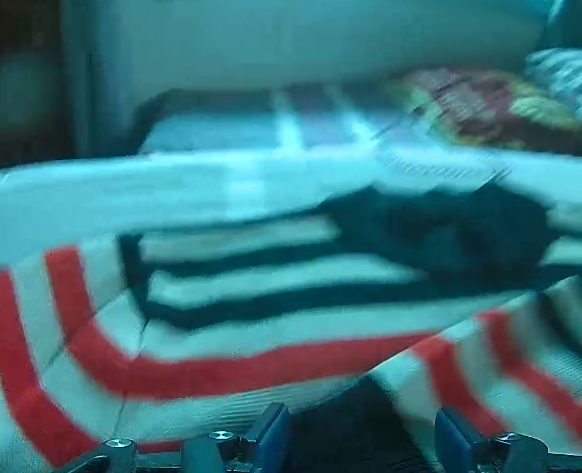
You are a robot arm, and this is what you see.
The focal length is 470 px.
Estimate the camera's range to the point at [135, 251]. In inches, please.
9.6 inches
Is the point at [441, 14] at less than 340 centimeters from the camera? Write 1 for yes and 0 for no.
1
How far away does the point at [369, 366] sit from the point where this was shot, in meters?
0.176 meters
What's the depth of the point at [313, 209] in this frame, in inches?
10.9 inches
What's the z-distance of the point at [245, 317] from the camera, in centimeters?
20.5 centimeters
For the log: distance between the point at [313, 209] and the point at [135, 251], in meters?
0.105 meters
